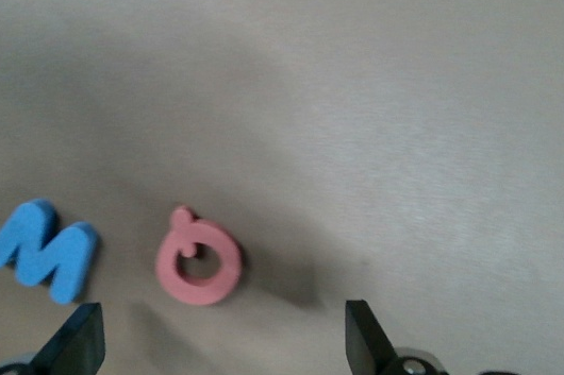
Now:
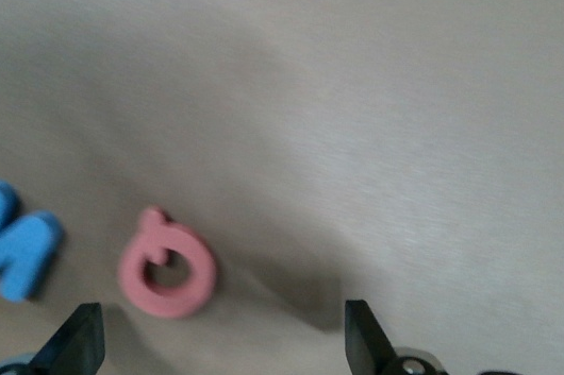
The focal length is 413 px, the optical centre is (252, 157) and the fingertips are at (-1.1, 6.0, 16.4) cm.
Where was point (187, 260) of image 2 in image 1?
[215, 252]
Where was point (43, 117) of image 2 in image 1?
[74, 136]
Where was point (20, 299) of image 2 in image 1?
[70, 301]
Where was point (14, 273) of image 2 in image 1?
[62, 279]
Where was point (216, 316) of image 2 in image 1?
[244, 301]
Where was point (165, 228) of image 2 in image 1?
[193, 225]
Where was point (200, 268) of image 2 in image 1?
[227, 258]
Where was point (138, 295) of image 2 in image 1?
[174, 287]
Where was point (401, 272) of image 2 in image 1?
[412, 249]
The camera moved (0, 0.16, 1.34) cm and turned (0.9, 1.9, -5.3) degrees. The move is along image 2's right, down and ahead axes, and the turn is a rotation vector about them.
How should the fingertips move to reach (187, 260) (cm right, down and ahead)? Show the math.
Same point in image 1: (215, 252)
Lens distortion: small
With the camera's turn undone = (215, 252) rotated by (-0.9, -1.9, 5.3) degrees = (192, 255)
Disparity in x = 192 - 187 = 5 px, too small to triangulate
Depth by eye ~ 15.2 cm
Right of the camera = (x - centre x) * depth / focal length = (187 - 252) * 15.2 / 413 = -2.4 cm
Down from the camera = (y - centre y) * depth / focal length = (260 - 157) * 15.2 / 413 = 3.8 cm
From the fingertips = (right, down, depth) - fingertips = (-2.4, 3.8, 15.2) - (-1.1, 6.0, 16.4) = (-1.3, -2.2, -1.2) cm
Between the fingers? no
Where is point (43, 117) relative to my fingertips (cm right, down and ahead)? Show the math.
Same point in image 1: (74, 136)
Lens distortion: small, but the point shifts too little to triangulate reliably
Depth by eye ~ 14.8 cm
Right of the camera = (x - centre x) * depth / focal length = (43 - 252) * 14.8 / 413 = -7.5 cm
Down from the camera = (y - centre y) * depth / focal length = (117 - 157) * 14.8 / 413 = -1.4 cm
From the fingertips = (right, down, depth) - fingertips = (-7.5, -1.4, 14.8) - (-1.1, 6.0, 16.4) = (-6.4, -7.4, -1.6) cm
Between the fingers? no
